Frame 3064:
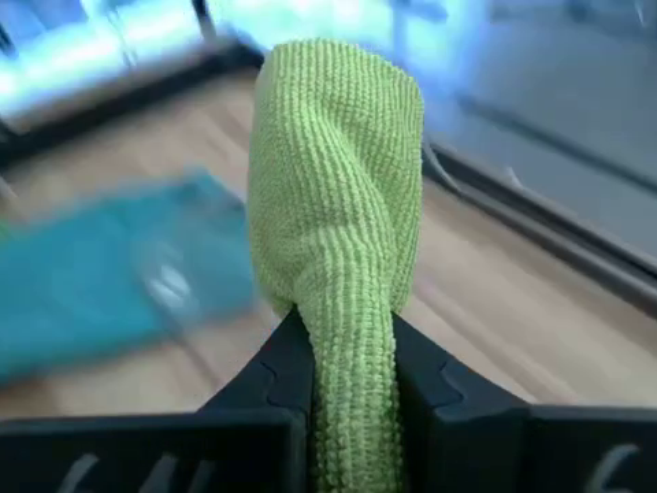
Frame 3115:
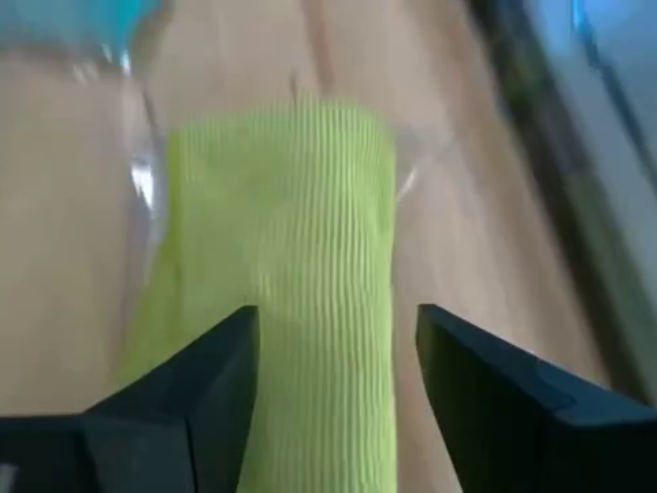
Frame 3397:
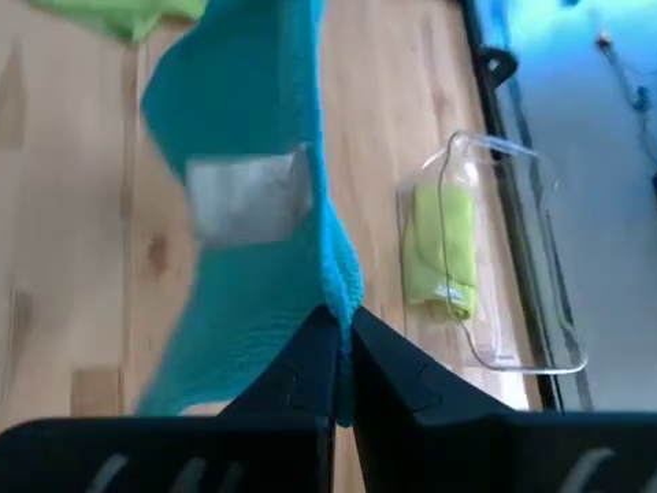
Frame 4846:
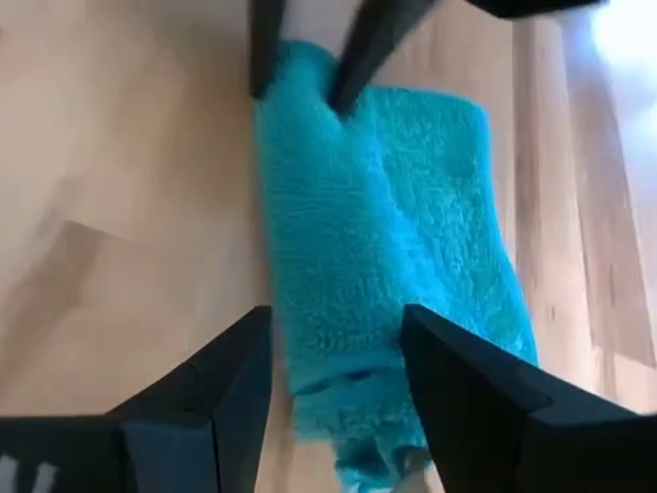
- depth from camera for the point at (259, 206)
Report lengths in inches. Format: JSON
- {"value_in": 6.2}
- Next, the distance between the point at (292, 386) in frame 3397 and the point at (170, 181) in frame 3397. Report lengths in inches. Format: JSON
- {"value_in": 16.2}
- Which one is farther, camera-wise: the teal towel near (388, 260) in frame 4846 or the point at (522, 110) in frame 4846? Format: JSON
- {"value": "point at (522, 110) in frame 4846"}
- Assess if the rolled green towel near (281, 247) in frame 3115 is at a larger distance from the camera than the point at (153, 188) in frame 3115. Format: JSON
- {"value": false}
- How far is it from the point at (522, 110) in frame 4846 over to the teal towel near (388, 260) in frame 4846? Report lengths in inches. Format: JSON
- {"value_in": 7.0}
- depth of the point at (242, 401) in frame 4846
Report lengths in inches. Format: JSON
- {"value_in": 2.9}
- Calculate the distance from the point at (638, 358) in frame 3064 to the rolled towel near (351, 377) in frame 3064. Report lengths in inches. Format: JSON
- {"value_in": 9.8}
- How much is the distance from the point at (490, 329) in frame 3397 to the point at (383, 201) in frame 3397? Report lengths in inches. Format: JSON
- {"value_in": 8.5}
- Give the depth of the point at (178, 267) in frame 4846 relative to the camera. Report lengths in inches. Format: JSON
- {"value_in": 5.3}
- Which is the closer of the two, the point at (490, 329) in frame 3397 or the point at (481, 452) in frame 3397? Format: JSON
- {"value": "point at (481, 452) in frame 3397"}
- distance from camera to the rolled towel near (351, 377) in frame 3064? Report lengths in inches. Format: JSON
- {"value_in": 3.0}
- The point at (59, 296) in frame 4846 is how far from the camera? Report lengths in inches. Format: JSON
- {"value_in": 4.6}
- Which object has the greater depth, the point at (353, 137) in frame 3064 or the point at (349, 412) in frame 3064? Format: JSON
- {"value": "point at (353, 137) in frame 3064"}
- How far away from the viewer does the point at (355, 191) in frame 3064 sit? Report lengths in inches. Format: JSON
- {"value_in": 3.9}
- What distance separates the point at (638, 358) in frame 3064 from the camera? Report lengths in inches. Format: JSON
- {"value_in": 10.1}
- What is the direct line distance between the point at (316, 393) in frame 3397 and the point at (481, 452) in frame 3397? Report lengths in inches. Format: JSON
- {"value_in": 1.1}
